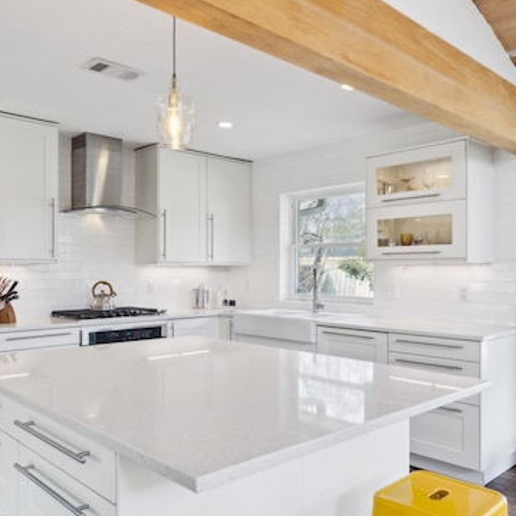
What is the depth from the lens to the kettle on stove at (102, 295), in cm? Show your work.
Edge pixels: (104, 280), (104, 310)
Actual size across the line of sight ≈ 25.7 cm
Size in pixels = 310 − 280 = 30 px
Focal length ≈ 540 px
Distance = focal length × actual size / size in pixels = 540 × 25.7 / 30 = 462.6 cm
